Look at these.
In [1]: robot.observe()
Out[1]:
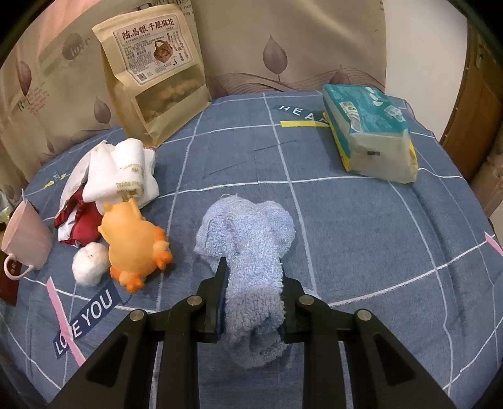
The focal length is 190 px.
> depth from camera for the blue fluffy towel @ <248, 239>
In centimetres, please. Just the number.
10.7
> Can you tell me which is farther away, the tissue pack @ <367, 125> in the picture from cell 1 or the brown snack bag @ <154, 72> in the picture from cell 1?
brown snack bag
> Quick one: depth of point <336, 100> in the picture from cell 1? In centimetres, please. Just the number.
20.2
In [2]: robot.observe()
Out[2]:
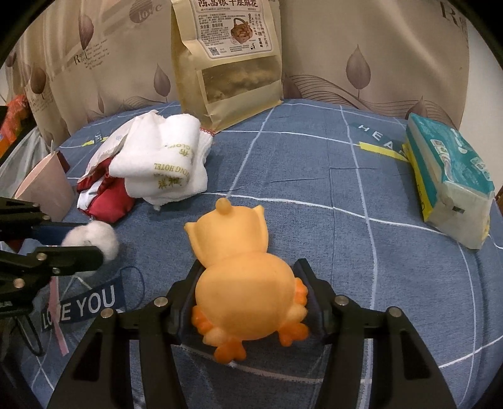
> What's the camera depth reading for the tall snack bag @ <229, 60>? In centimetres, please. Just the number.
20.3
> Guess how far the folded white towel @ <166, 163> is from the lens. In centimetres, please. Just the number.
12.5
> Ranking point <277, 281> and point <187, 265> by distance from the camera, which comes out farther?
point <187, 265>
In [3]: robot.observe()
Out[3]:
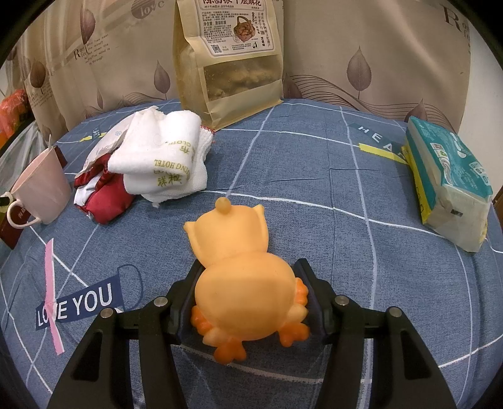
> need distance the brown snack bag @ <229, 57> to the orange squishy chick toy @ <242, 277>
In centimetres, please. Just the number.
26.5
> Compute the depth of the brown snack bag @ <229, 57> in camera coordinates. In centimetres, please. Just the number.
19.7
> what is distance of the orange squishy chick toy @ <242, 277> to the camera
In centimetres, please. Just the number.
8.1
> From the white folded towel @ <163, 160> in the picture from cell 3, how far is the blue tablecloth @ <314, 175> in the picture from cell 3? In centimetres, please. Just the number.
13.6
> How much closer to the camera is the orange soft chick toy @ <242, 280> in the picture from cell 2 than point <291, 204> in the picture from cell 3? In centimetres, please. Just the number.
7.7
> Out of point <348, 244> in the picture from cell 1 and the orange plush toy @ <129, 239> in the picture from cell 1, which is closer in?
orange plush toy @ <129, 239> in the picture from cell 1
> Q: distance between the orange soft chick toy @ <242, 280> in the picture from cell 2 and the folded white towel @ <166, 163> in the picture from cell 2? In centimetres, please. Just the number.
9.5
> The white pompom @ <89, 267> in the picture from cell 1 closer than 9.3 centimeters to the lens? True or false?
False.
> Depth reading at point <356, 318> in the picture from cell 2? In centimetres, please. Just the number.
6.2
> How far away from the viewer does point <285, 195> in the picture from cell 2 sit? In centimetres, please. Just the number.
16.6
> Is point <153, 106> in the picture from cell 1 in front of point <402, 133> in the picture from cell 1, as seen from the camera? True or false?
False.
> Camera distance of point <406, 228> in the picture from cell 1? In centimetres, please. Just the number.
14.7
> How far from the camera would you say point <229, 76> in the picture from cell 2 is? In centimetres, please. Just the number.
21.8
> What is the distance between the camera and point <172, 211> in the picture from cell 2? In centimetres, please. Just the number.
16.7
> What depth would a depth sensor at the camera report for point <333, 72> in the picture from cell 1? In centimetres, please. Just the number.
32.2
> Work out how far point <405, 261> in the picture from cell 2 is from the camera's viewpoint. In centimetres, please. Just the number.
11.2
